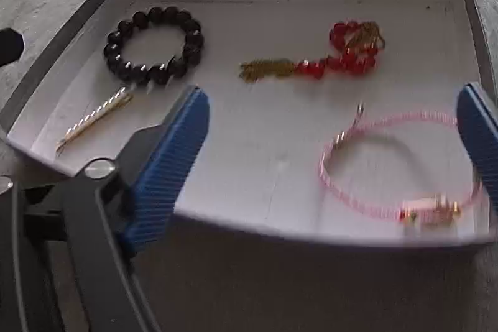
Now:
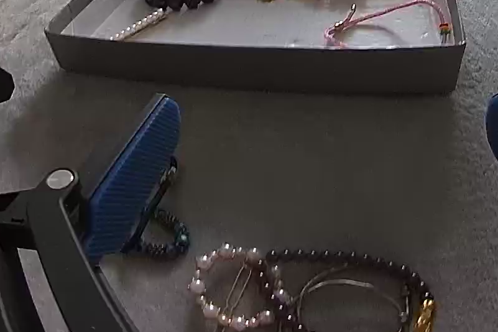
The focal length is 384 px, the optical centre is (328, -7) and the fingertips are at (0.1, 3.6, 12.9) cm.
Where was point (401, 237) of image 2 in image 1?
out of view
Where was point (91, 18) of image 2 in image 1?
[48, 94]
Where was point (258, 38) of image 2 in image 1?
[237, 148]
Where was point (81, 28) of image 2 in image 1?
[36, 112]
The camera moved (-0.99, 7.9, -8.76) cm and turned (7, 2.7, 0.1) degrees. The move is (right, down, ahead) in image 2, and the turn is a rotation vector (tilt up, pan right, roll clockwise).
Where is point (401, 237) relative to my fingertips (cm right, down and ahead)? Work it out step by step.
Same point in image 1: out of view, so can't triangulate
Depth ≈ 13.9 cm
Right of the camera ≈ 3.1 cm
Down from the camera ≈ 10.5 cm
Offset = (right, down, depth) - fingertips = (3.1, 10.5, 13.9) - (0.1, 3.6, 12.9) = (3.0, 6.9, 1.0) cm
Between the fingers? no
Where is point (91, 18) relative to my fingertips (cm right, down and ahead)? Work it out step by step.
Same point in image 1: (48, 94)
Lens distortion: too large to triangulate
Depth ≈ 29.0 cm
Right of the camera ≈ -20.9 cm
Down from the camera ≈ 2.3 cm
Offset = (right, down, depth) - fingertips = (-20.9, 2.3, 29.0) - (0.1, 3.6, 12.9) = (-21.0, -1.3, 16.1) cm
Between the fingers? no
